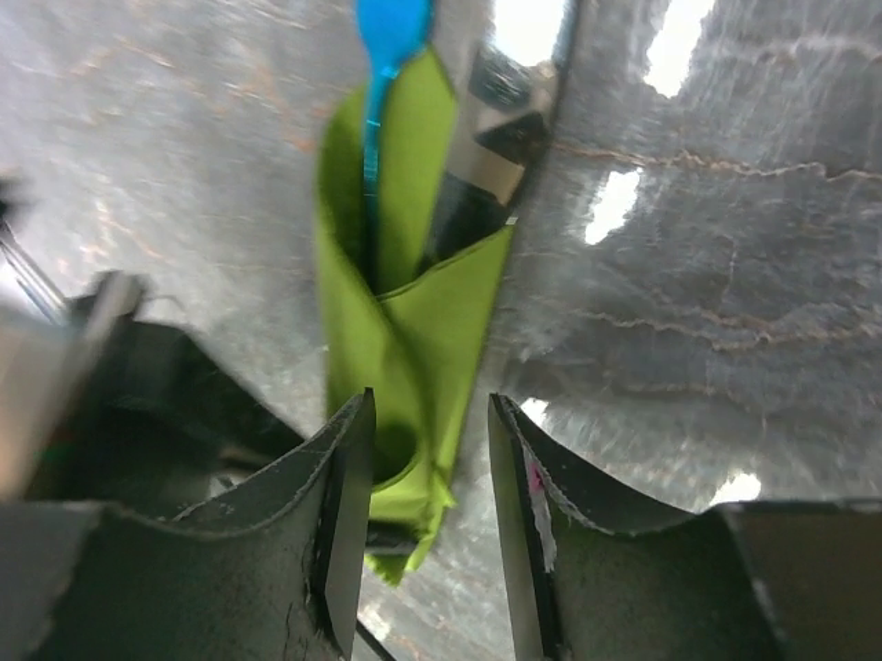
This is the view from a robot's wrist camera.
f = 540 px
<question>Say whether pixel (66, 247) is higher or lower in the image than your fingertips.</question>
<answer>higher</answer>
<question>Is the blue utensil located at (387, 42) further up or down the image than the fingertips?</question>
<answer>up</answer>
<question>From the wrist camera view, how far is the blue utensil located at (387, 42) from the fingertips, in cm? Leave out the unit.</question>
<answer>9.2</answer>
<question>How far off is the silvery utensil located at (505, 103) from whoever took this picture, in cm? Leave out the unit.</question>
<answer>11.4</answer>
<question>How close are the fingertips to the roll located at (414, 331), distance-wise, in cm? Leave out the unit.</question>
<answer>2.1</answer>
